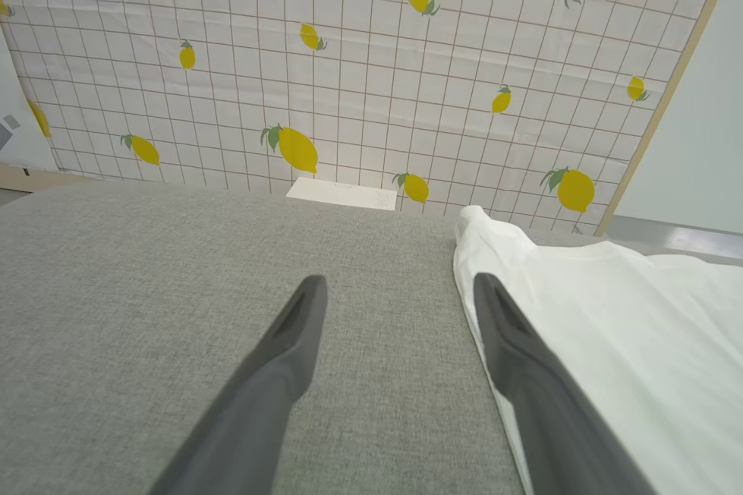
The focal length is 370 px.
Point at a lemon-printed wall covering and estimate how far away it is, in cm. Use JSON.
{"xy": [462, 103], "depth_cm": 67.5}
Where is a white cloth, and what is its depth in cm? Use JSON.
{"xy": [715, 354], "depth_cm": 18.9}
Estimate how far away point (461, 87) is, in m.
0.659
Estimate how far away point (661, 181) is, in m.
0.890
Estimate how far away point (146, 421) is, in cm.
13.7
